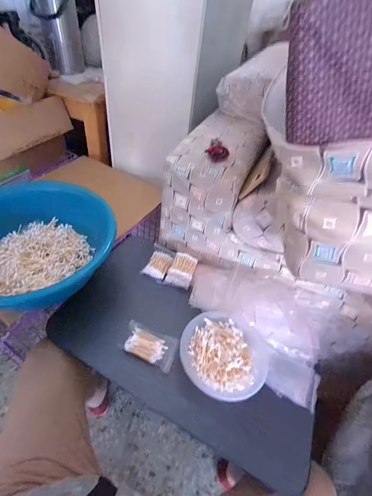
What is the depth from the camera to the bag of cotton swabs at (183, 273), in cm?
67.1
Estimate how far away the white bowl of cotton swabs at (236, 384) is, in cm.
51.2
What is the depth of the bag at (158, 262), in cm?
69.7
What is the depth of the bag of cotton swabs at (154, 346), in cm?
53.3
